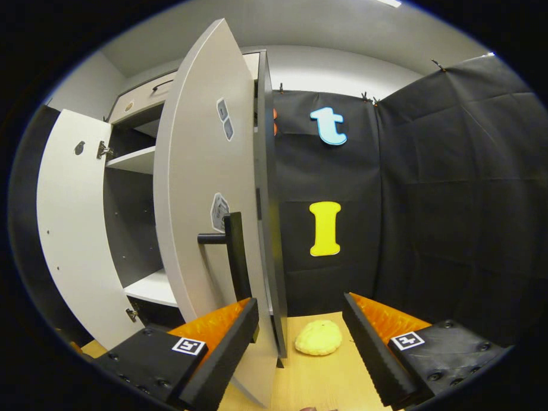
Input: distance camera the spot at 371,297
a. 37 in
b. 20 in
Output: a. 37 in
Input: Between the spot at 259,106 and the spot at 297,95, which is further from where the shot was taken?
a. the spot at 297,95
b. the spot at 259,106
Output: a. the spot at 297,95
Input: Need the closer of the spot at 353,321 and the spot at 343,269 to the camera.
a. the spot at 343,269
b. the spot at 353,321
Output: b. the spot at 353,321
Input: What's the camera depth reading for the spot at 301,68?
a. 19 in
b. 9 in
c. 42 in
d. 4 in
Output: c. 42 in
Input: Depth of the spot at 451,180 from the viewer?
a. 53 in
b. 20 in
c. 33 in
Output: b. 20 in
